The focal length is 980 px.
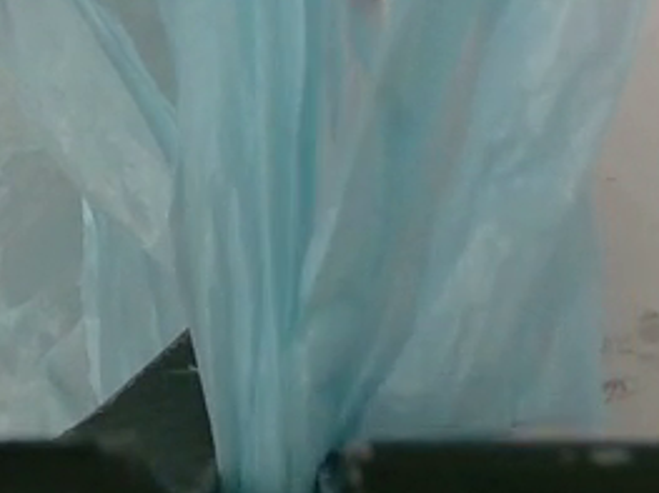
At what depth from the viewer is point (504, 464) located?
0.035 meters

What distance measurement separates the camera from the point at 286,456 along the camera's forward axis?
79 mm

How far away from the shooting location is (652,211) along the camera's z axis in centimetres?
42.9

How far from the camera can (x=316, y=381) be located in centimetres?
9.3

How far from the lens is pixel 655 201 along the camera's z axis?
0.431 meters

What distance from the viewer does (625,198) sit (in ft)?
1.420

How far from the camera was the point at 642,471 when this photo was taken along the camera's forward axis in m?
0.035

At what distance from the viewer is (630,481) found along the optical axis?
3.5 centimetres
